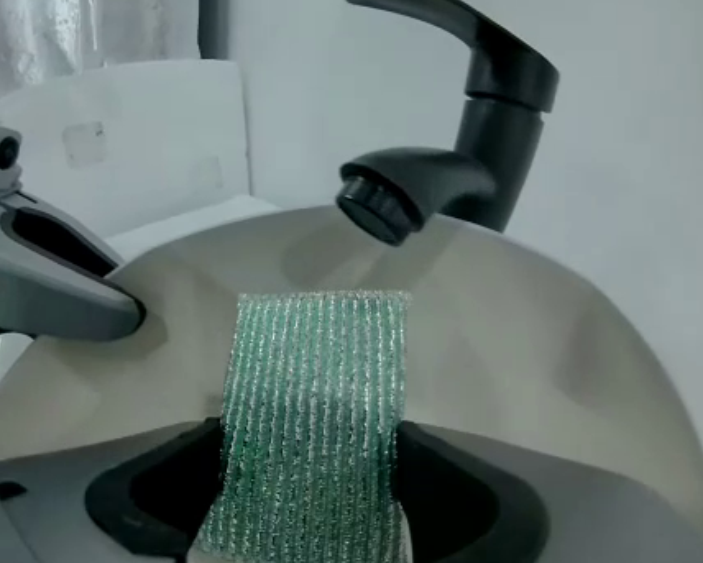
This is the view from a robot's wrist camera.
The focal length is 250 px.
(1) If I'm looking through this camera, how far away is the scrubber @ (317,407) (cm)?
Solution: 8.1 centimeters, roughly.
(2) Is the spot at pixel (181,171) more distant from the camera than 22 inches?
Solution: No
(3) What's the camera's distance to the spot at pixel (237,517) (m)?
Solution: About 0.058 meters from the camera.
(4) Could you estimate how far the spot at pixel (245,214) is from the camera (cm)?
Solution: 32.6 centimeters.
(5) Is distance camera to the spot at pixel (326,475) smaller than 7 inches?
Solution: Yes
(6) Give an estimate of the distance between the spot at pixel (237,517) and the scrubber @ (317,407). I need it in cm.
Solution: I get 5.1 centimeters.
